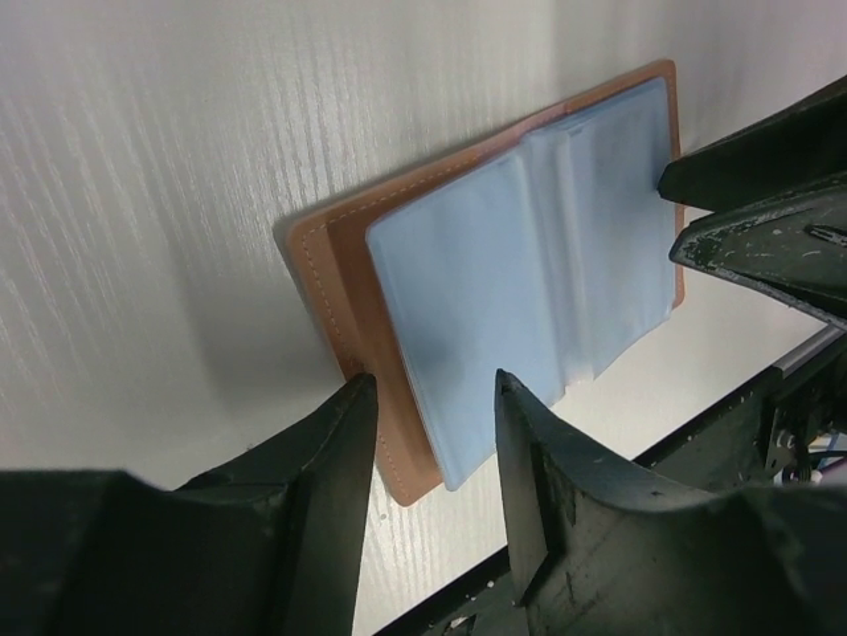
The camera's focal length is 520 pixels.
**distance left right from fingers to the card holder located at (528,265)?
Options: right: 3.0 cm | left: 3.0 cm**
right: 3.0 cm

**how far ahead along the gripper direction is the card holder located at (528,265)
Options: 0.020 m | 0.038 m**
0.038 m

